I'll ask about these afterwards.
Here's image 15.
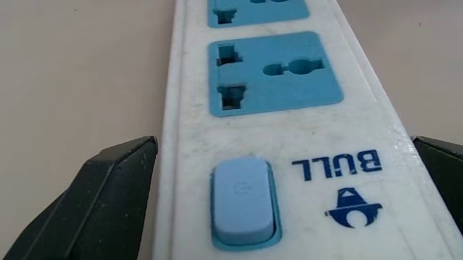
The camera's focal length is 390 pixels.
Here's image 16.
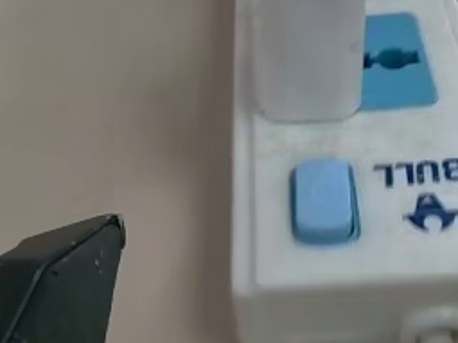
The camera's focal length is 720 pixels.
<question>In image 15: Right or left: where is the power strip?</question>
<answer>right</answer>
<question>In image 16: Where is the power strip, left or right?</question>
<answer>right</answer>
